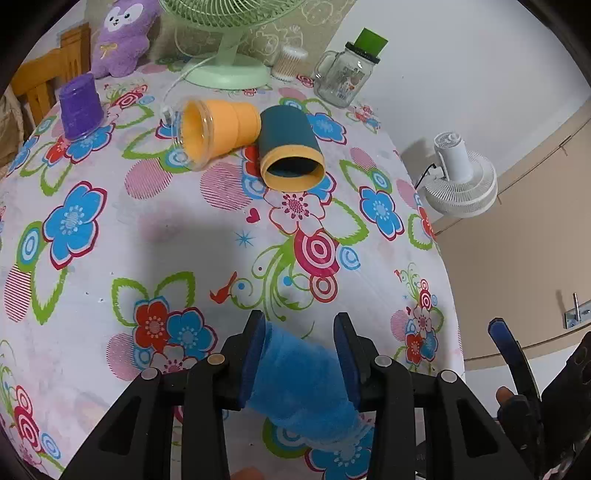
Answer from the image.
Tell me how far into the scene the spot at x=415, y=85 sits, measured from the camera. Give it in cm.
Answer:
approx. 43.7 cm
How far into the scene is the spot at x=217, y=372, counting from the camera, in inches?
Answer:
approx. 2.7 in
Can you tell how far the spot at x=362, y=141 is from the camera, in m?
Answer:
approx. 0.359 m
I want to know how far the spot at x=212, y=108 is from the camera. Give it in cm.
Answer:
approx. 16.2 cm
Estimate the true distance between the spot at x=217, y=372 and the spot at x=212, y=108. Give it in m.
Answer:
approx. 0.204 m
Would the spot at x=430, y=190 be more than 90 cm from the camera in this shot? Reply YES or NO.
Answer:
NO
